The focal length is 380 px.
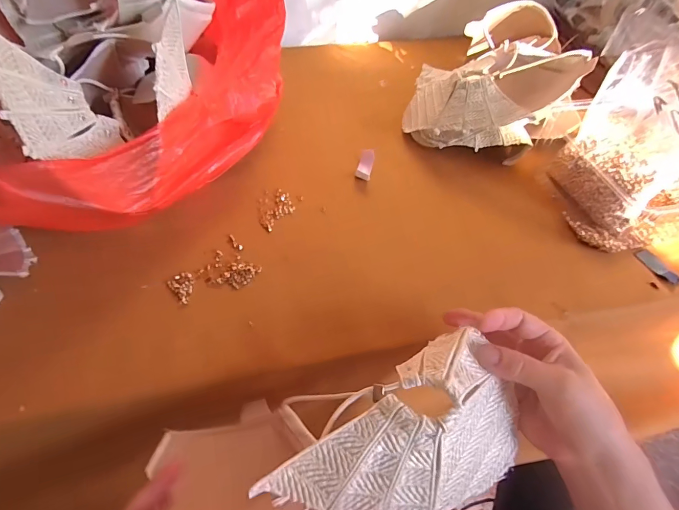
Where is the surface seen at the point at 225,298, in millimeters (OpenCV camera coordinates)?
(-115, 44, 382)

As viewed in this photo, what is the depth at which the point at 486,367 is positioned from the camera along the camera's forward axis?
276 millimetres

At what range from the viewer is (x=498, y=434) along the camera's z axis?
0.939ft

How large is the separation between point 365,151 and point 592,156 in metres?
0.271

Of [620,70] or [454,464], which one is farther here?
[620,70]

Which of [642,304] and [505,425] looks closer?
[505,425]

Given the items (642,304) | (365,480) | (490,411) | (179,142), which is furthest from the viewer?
(642,304)

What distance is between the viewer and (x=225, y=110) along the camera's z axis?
40.4 centimetres

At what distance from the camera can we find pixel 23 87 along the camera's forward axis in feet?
1.045

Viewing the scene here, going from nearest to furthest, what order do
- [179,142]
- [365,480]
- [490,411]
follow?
[365,480] → [490,411] → [179,142]

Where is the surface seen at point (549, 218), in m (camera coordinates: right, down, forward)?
(0.253, -0.043, 0.456)

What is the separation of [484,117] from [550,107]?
3.29 inches

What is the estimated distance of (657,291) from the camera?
1.350 ft

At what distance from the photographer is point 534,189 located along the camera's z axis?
0.484 metres

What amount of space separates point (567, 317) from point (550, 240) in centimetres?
8.9

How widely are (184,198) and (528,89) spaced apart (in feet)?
1.602

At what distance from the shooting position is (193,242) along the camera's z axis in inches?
16.54

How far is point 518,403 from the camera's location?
0.960ft

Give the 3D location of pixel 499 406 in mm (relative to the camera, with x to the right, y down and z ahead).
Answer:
(120, 113, 284)

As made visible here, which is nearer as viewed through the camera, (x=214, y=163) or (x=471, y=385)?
(x=471, y=385)

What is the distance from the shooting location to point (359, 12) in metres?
0.692

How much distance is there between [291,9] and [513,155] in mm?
458

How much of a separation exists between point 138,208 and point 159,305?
0.321 feet
